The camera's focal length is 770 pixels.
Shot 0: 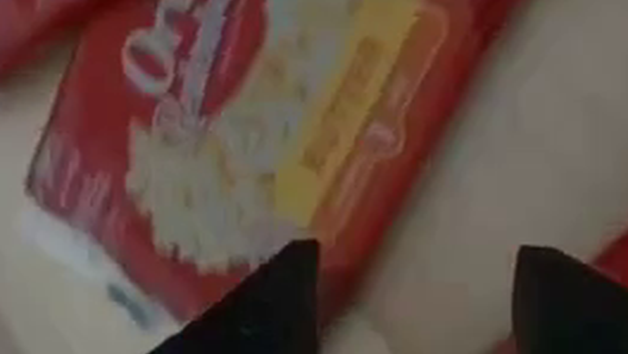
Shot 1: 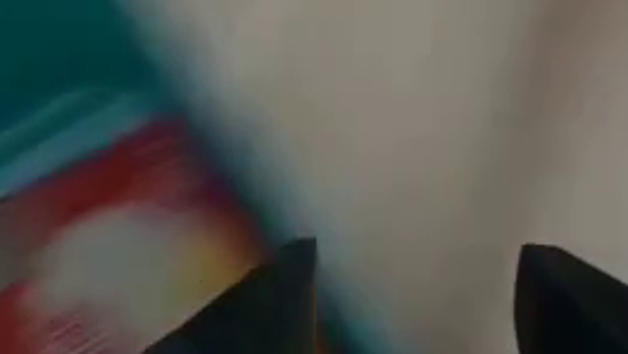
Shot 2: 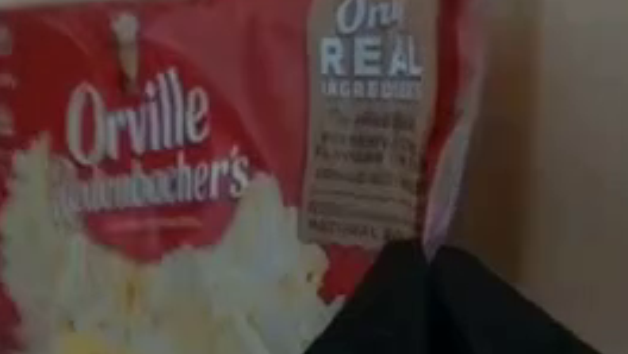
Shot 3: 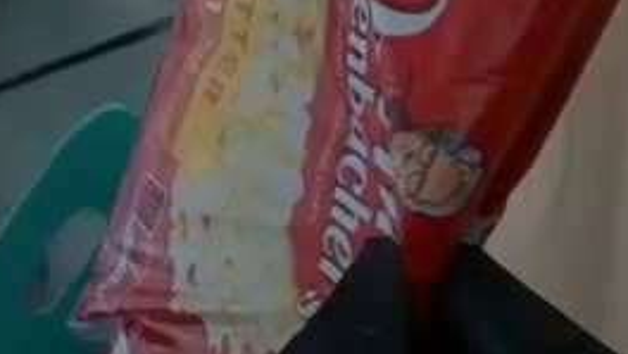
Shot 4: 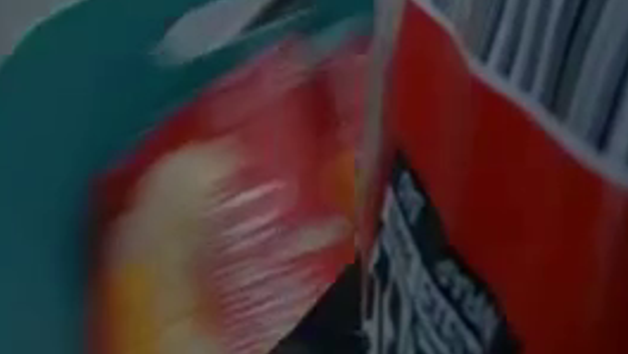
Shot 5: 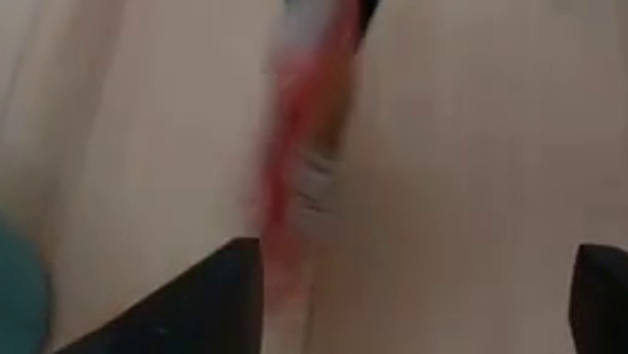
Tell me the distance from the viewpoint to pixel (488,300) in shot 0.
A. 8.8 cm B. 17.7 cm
B.
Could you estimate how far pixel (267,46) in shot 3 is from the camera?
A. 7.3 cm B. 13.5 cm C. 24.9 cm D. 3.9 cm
B.
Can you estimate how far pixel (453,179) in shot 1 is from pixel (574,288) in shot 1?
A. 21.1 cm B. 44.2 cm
A.
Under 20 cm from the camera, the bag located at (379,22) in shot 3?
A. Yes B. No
A.
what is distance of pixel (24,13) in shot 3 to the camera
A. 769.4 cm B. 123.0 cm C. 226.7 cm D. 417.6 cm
D.
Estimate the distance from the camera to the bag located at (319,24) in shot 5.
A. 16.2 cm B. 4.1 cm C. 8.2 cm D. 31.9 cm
A.
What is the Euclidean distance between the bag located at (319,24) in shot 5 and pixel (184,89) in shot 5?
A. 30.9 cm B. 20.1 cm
B.
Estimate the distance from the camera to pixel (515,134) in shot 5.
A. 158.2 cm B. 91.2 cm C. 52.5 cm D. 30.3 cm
D.
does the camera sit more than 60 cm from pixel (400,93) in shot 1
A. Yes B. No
B.
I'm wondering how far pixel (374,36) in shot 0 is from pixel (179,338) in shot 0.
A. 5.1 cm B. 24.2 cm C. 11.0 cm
C.
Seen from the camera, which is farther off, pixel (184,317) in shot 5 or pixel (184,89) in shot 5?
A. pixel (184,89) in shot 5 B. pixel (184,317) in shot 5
A.
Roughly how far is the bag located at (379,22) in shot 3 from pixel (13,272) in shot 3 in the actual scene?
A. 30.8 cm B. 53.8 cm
A.
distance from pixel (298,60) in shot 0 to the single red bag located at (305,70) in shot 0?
0.3 cm
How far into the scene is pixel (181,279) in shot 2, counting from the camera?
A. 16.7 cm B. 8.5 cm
A.
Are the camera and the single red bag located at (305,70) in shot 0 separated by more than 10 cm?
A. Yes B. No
A.
